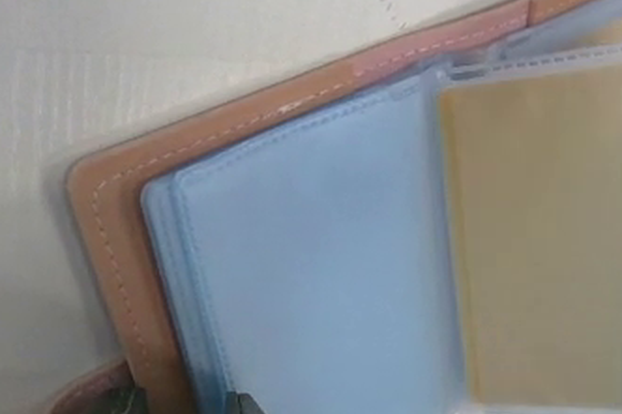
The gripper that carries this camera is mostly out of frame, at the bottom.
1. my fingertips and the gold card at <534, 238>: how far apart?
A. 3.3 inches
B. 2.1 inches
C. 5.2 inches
A
